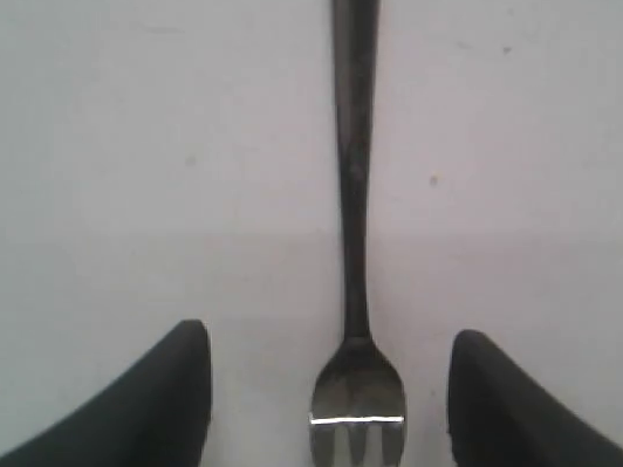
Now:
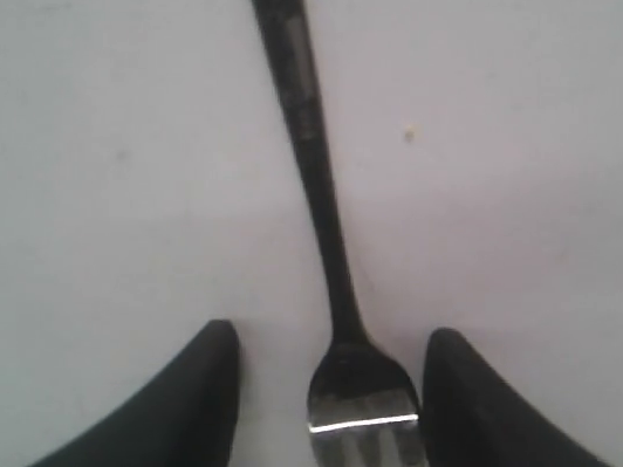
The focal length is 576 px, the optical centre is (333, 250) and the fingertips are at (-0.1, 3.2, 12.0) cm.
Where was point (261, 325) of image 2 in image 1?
[276, 328]
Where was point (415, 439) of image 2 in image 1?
[397, 438]
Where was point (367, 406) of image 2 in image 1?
[362, 405]
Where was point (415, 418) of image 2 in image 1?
[400, 419]
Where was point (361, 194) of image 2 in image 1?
[385, 226]
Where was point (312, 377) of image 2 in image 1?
[319, 374]
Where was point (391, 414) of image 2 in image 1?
[382, 414]
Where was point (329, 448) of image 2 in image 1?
[322, 440]
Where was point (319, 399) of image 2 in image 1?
[322, 394]
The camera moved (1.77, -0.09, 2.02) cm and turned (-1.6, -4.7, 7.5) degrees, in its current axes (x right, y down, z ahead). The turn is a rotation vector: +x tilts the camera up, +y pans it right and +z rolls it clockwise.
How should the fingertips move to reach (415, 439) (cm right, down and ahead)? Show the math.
Match in image 1: (397, 438)
Lens distortion: small
Without the rotation = (397, 438) rotated by (1.6, 4.7, -7.5) degrees = (468, 410)
Disparity in x = 468 - 415 = 53 px
Pixels from centre = 468 - 333 = 135 px
Depth = (focal length * move right - pixels from centre * move ahead) / disparity = (576 * 1.77 - 135 * 2.02) / 53 = (1019.52 - 272.7) / 53 = 746.82 / 53 = 14.1 cm
Right of the camera = (x - centre x) * depth / focal length = (415 - 333) * 14.1 / 576 = 2.0 cm
Down from the camera = (y - centre y) * depth / focal length = (439 - 250) * 14.1 / 576 = 4.6 cm
From the fingertips = (right, down, depth) - fingertips = (2.0, 4.6, 14.1) - (-0.1, 3.2, 12.0) = (2.1, 1.4, 2.1) cm
Is that point where the fingertips would close? no
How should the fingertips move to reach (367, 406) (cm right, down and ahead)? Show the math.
Match in image 1: (362, 405)
Lens distortion: small
Without the rotation = (362, 405) rotated by (1.6, 4.7, -7.5) degrees = (428, 381)
Disparity in x = 428 - 367 = 61 px
Pixels from centre = 428 - 333 = 95 px
Depth = (focal length * move right - pixels from centre * move ahead) / disparity = (576 * 1.77 - 95 * 2.02) / 61 = (1019.52 - 191.9) / 61 = 827.62 / 61 = 13.6 cm
Right of the camera = (x - centre x) * depth / focal length = (367 - 333) * 13.6 / 576 = 0.8 cm
Down from the camera = (y - centre y) * depth / focal length = (406 - 250) * 13.6 / 576 = 3.7 cm
From the fingertips = (right, down, depth) - fingertips = (0.8, 3.7, 13.6) - (-0.1, 3.2, 12.0) = (0.9, 0.5, 1.6) cm
Is that point where the fingertips would close? maybe
